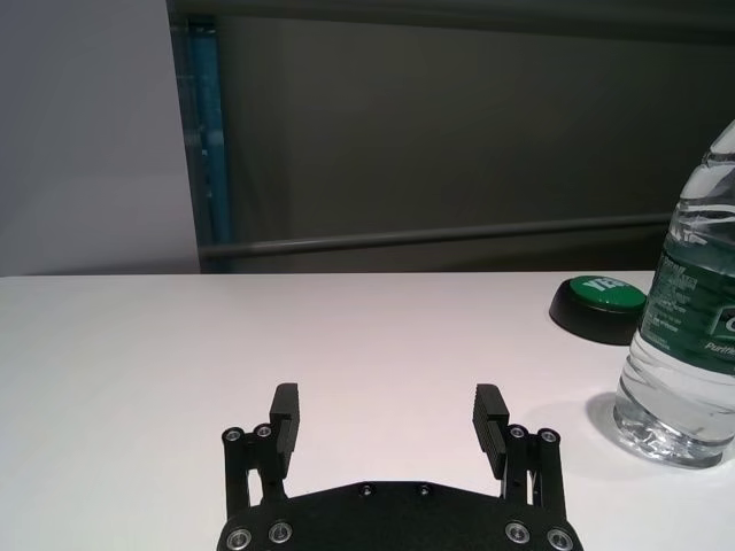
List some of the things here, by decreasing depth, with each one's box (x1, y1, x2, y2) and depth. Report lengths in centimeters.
- green and black button: [549, 276, 647, 346]; 39.3 cm
- clear plastic water bottle: [614, 122, 735, 468]; 25.5 cm

